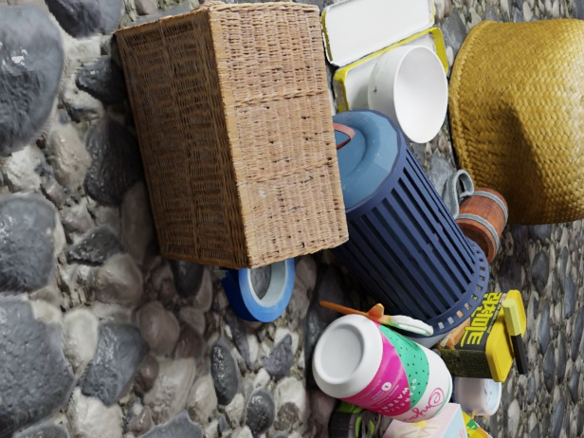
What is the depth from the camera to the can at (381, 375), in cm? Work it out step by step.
Opposite edges: (319, 337), (449, 402)
Actual size parallel to the image plane: about 15.7 cm
Size in the image = sqrt((449 - 319)^2 + (402 - 337)^2) = 145 px
Focal length: about 870 px
Depth = focal length * actual size / size in the image = 870 * 15.7 / 145 = 94.2 cm
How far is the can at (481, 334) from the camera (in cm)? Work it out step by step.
Opposite edges: (497, 292), (497, 382)
Actual size parallel to the image plane: about 12.4 cm
Size in the image = 382 - 292 = 90 px
Depth = focal length * actual size / size in the image = 870 * 12.4 / 90 = 119.9 cm
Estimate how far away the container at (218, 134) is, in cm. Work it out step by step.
Opposite edges: (213, 4), (267, 264)
Actual size parallel to the image plane: about 20.7 cm
Size in the image = sqrt((267 - 213)^2 + (264 - 4)^2) = 266 px
Depth = focal length * actual size / size in the image = 870 * 20.7 / 266 = 67.7 cm
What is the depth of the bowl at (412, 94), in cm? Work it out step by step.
Opposite edges: (411, 45), (411, 141)
Actual size parallel to the image plane: about 10.6 cm
Size in the image = 141 - 45 = 96 px
Depth = focal length * actual size / size in the image = 870 * 10.6 / 96 = 96.1 cm
